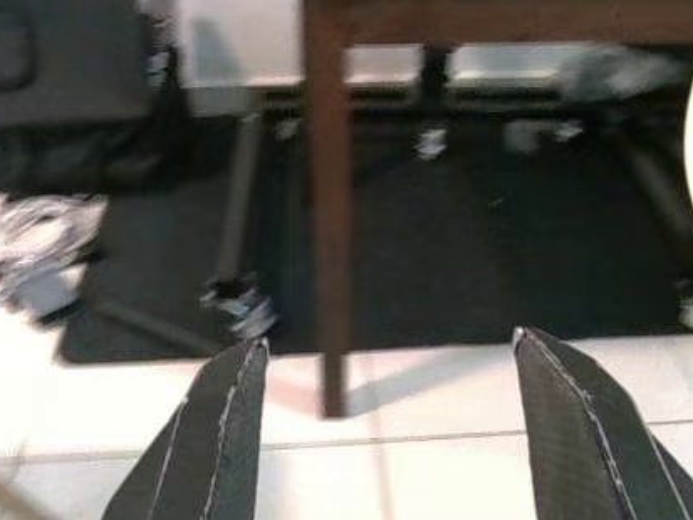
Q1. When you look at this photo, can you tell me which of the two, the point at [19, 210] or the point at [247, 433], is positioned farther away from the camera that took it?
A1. point at [19, 210]

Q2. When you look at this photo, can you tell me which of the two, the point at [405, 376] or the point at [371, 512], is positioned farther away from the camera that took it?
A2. point at [405, 376]

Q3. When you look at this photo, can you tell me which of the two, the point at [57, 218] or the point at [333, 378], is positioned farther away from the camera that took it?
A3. point at [57, 218]

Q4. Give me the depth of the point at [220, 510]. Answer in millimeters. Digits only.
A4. 77

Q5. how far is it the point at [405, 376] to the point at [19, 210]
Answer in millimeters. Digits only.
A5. 854

